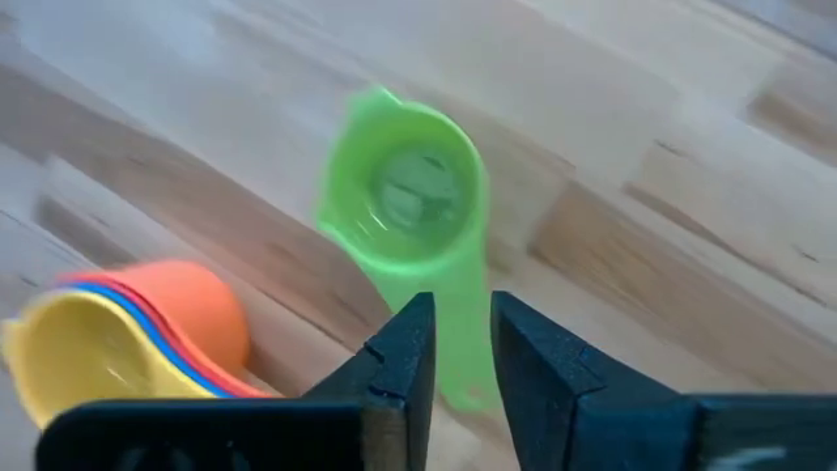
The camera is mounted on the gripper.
How far the fingers are from the yellow cup at [83, 355]? (in centimetres) Just the number.
18.6
The green cup at [402, 215] right of the gripper? True or false?
False.
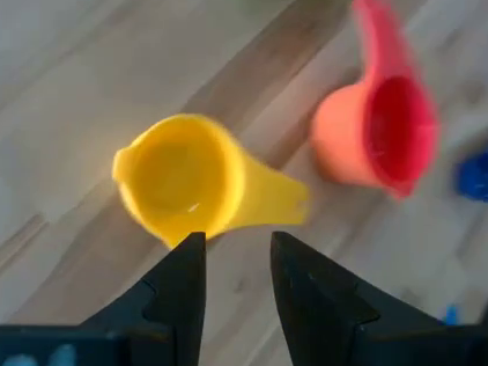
How far the fingers are from the yellow cup? (in centimetres) Just the number.
13.6
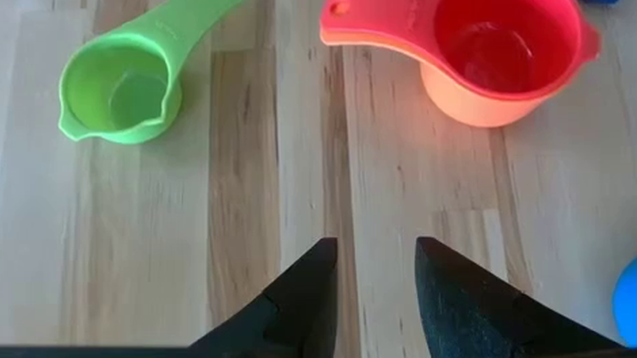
How far the fingers are from the red measuring cup at [496, 34]? (in centimetres) Just the number.
21.8
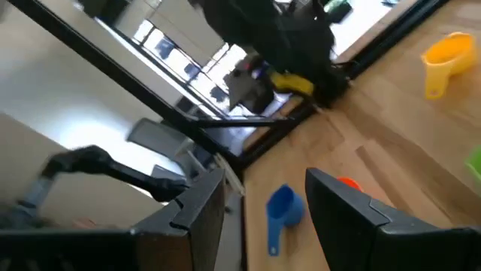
How far the fingers are from the light blue cup? (in centimetres) Just the number.
39.5
